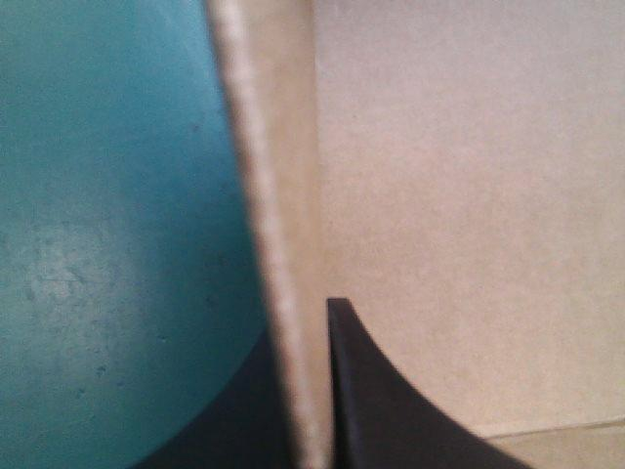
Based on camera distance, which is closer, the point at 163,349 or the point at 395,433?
the point at 395,433

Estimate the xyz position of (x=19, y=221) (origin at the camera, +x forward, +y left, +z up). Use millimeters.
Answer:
(201, 119, -5)

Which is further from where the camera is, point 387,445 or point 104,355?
point 104,355

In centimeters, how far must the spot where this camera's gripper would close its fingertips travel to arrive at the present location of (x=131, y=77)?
13.3

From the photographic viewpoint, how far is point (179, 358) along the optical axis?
0.688ft

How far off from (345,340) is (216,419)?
0.105 feet

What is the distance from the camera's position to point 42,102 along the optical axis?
19.3 centimetres

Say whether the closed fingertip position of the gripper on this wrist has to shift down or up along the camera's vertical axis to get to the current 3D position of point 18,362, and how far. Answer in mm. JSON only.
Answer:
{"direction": "down", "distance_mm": 33}

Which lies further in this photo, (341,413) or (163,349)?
(163,349)

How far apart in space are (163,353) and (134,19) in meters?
0.138

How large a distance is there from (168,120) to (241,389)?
0.459ft

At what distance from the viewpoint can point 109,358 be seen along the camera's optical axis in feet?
0.683

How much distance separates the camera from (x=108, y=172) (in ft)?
0.640

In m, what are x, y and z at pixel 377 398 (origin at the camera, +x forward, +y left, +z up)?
(0.075, -0.011, -0.029)

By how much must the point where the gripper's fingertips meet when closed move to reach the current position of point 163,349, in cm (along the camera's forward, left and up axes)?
(8.8, 6.4, -2.8)

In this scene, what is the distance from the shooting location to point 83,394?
210mm

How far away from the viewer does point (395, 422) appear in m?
0.068

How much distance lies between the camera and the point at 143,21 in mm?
191

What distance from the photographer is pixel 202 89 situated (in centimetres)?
19.5

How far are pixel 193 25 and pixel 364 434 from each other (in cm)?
17.1

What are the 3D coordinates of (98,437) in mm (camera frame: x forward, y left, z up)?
(212, 91, -99)

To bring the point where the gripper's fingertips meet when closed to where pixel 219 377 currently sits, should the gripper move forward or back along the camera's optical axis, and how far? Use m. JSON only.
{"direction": "forward", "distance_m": 0.094}

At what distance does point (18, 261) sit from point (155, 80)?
3.77 inches

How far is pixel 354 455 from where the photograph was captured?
2.38 inches
